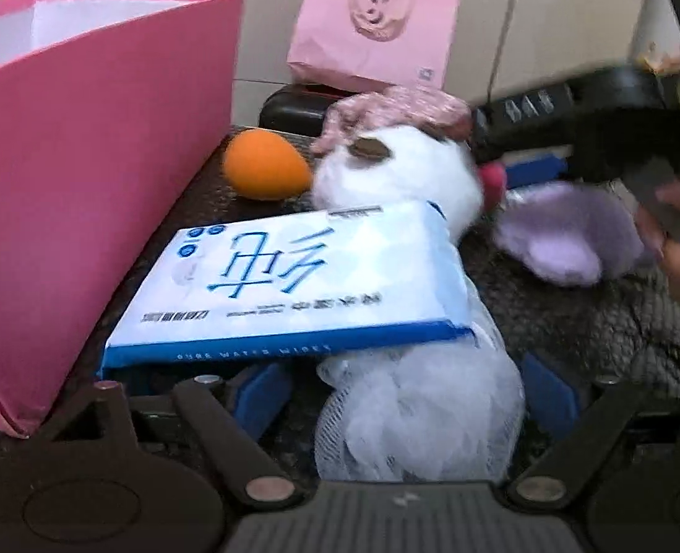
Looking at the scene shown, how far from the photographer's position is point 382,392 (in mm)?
116

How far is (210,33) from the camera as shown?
0.24m

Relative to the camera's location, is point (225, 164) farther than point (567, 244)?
Yes

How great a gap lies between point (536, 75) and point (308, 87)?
546mm

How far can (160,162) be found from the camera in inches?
8.48

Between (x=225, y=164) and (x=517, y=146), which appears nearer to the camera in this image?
(x=517, y=146)

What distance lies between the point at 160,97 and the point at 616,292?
0.865 ft

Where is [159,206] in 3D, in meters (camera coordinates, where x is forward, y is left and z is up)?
(0.227, 0.095, 0.035)

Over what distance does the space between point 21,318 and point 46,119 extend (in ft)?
0.19

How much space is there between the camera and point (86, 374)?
0.15 meters

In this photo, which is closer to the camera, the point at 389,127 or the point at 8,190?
the point at 8,190

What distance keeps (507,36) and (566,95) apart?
0.94 meters

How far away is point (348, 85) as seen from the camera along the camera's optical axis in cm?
87.9

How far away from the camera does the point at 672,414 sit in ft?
0.23

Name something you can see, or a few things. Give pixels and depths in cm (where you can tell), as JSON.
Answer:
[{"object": "open pink box", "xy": [44, 174], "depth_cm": 11.6}, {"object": "white plush", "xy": [396, 174], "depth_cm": 18.9}, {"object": "lilac plush", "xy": [567, 236], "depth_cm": 21.5}, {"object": "orange sponge", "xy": [264, 166], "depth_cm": 24.5}, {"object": "white mesh bath pouf", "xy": [421, 415]}]

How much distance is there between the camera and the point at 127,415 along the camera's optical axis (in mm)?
81

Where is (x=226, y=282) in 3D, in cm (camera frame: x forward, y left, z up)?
(15.0, 3.7, -0.2)

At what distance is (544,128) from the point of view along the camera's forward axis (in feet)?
0.56
